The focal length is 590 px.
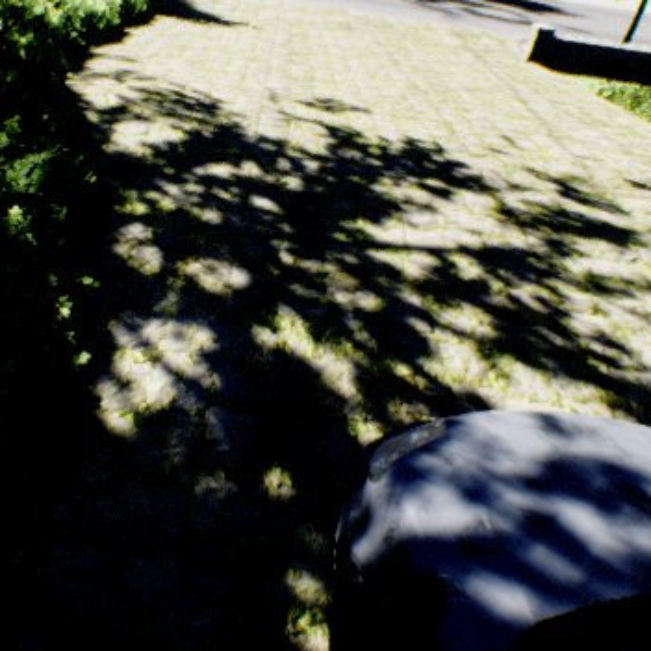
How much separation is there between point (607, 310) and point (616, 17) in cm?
2515

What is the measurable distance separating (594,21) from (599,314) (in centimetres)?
2297

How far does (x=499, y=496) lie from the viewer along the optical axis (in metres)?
2.39

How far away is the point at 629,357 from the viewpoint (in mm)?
4999

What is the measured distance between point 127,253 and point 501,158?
5135 mm

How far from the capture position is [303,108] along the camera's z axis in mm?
8022

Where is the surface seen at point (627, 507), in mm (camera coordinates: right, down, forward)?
(1039, 609, 2451)

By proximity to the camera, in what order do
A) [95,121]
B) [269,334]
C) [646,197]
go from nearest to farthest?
[269,334], [95,121], [646,197]

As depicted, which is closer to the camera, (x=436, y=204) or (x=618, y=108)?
(x=436, y=204)

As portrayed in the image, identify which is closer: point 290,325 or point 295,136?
point 290,325

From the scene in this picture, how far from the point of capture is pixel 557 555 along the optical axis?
7.18 feet

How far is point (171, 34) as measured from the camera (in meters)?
11.2

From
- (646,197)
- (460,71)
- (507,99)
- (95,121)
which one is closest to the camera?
(95,121)

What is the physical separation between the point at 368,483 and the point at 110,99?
20.3 feet

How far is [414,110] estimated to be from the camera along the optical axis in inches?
357

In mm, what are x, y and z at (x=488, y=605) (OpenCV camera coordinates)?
(450, 790, 2003)

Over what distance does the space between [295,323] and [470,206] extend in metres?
2.95

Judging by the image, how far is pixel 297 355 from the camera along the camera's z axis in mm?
4171

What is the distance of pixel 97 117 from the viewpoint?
6370 mm

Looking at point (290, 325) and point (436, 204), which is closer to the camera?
point (290, 325)

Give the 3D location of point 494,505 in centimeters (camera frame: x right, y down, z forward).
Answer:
(56, 60, 234)

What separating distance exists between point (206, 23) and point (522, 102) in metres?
7.52

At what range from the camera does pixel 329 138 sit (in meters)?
7.17
